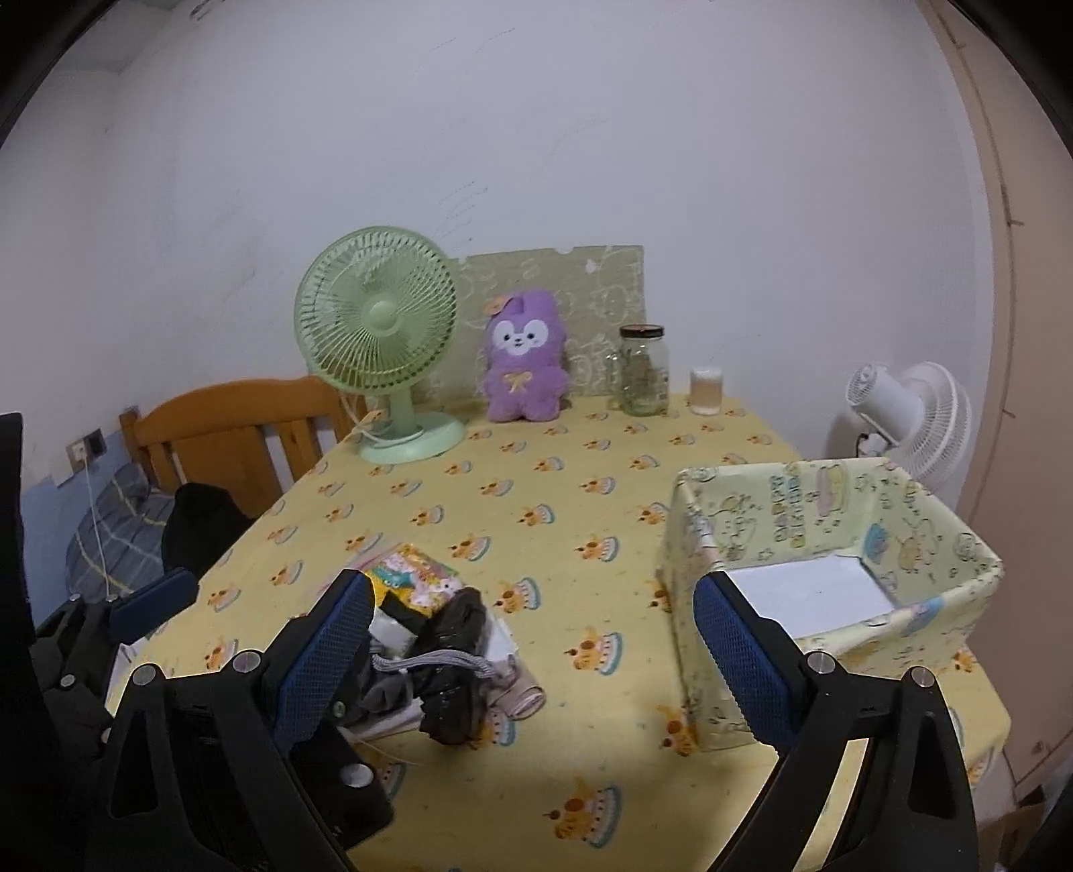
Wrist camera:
If the robot picked up the box near (x=754, y=513), it would carry it to the green desk fan by moving it to the left in the frame.
Measured against the purple plush rabbit, the box near (x=754, y=513) falls to the right in the image.
Pushing the box near (x=754, y=513) to the purple plush rabbit moves it, in depth from the camera, farther
